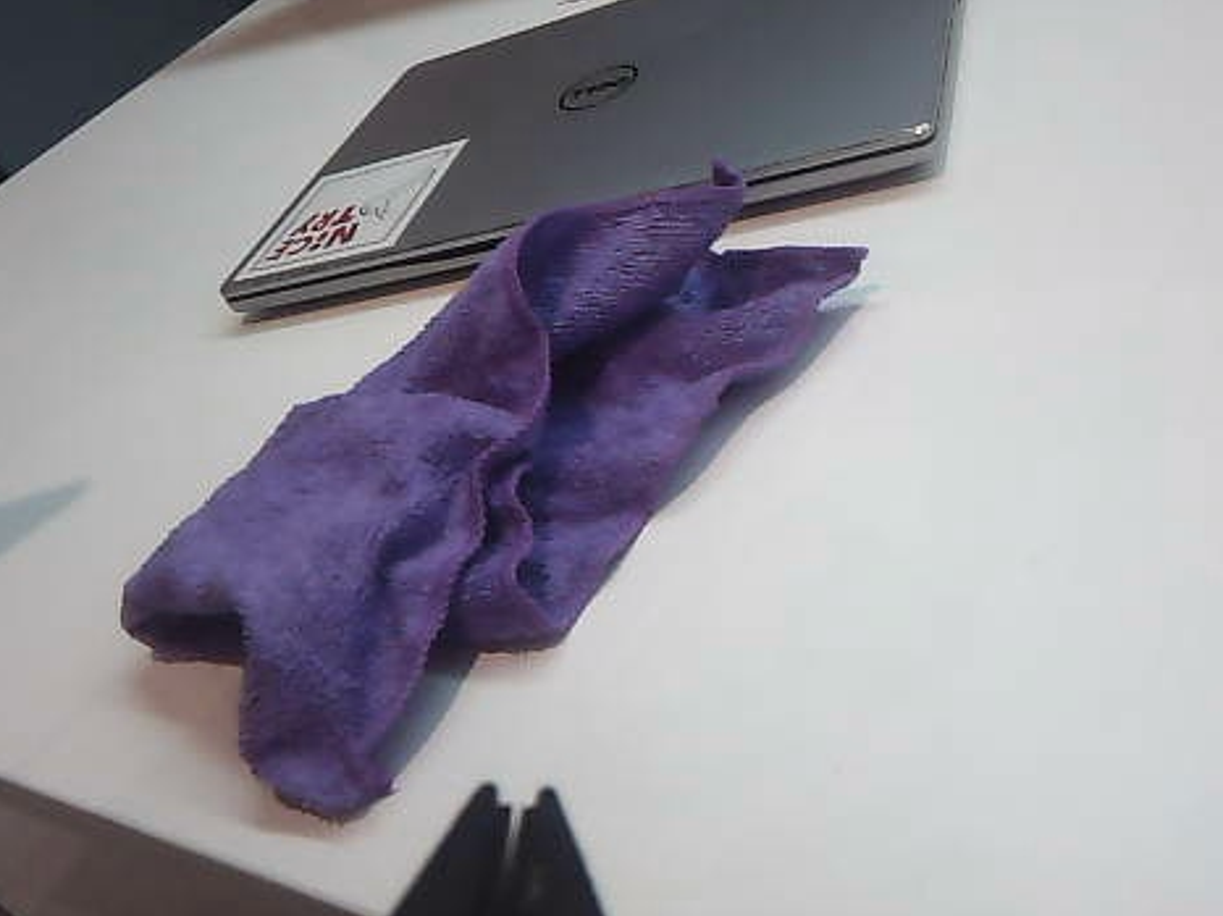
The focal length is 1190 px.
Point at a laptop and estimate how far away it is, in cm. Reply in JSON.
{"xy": [793, 66], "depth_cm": 49.0}
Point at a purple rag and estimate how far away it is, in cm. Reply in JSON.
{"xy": [455, 499], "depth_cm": 32.1}
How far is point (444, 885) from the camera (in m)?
0.08
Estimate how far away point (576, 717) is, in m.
0.28
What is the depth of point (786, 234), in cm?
42.3
